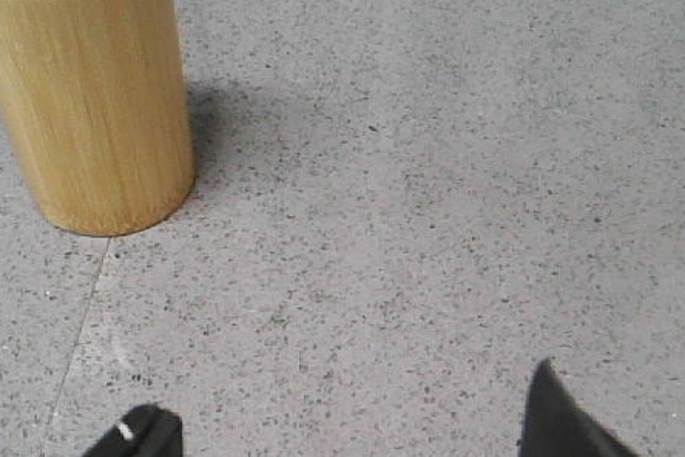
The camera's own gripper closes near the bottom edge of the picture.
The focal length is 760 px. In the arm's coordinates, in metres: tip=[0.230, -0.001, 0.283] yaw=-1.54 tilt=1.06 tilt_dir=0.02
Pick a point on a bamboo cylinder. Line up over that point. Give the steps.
Bamboo cylinder: at (76, 40)
Going straight down, the gripper lands: below the image
Gap right in the image ≈ -0.095 m
Gap up in the image ≈ 0.186 m
Image right, in the arm's axes = (cos(yaw), sin(yaw)) = (cos(-1.54), sin(-1.54)) = (0.031, -1.000)
Image up, in the arm's axes = (-sin(yaw), cos(yaw)) = (1.000, 0.031)
Move = gap right · image right + gap up · image up = -0.095 · (0.031, -1.000) + 0.186 · (1.000, 0.031) = (0.183, 0.101) m
New position = tip + move = (0.230, -0.001) + (0.183, 0.101) = (0.413, 0.100) m
Length of the move = √(0.183² + 0.101²) = 0.209 m
Lined up before moving (within 0.02 m)? 0.209 ≥ 0.02, so no
